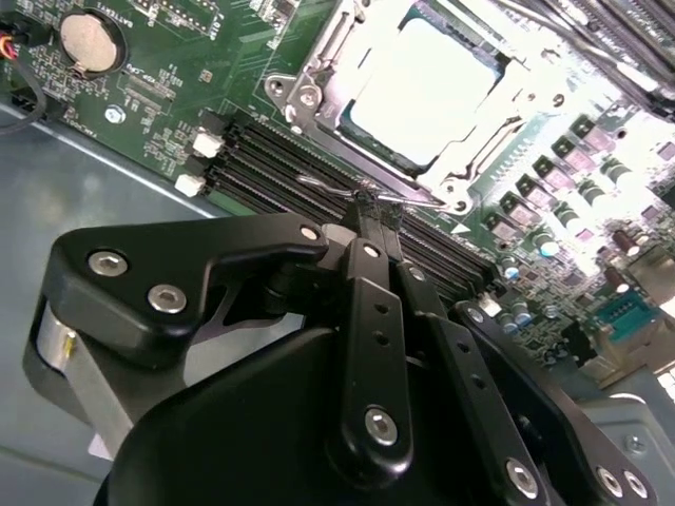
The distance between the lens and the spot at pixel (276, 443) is 2.4 inches.
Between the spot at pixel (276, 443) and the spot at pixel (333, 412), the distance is 0.4 inches.
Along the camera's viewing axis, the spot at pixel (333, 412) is 2.6 inches out.
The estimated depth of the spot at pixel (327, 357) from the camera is 3.2 inches.
